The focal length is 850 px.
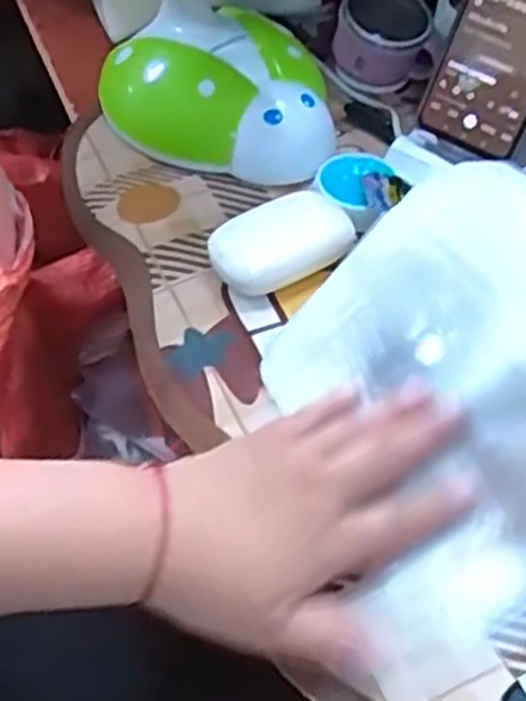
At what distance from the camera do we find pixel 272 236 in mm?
540

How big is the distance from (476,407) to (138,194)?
0.929ft

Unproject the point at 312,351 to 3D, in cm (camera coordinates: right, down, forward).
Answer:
(2.7, 0.0, 46.9)

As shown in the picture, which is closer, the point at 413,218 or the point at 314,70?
the point at 413,218

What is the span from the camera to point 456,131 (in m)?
0.595

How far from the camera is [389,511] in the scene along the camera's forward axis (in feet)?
1.387

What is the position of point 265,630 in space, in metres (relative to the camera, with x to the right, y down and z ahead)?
(0.001, 0.125, 0.385)

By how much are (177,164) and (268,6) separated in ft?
0.583

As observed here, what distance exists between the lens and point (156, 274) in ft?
1.781

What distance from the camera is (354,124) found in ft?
2.106

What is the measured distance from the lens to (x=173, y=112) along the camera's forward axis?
1.949 ft

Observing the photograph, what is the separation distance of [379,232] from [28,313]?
0.299 metres

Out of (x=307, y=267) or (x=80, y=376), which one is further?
(x=80, y=376)

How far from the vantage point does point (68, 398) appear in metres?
0.662

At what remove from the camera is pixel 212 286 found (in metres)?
0.534

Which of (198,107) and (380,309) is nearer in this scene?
(380,309)

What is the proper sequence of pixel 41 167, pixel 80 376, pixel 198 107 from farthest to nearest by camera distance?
pixel 41 167
pixel 80 376
pixel 198 107

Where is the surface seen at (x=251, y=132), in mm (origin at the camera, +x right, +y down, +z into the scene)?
(-8, -151, 588)

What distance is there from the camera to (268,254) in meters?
0.537

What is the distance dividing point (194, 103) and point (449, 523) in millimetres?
332

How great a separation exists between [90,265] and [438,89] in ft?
0.933

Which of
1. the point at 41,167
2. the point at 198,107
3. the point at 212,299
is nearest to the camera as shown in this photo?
the point at 212,299

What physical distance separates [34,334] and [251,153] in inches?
8.52
